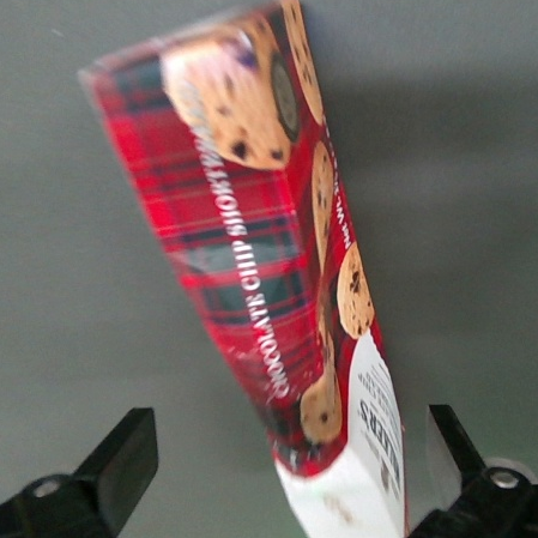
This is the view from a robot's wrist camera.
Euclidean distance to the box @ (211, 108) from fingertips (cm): 10.8
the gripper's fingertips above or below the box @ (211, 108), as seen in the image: below
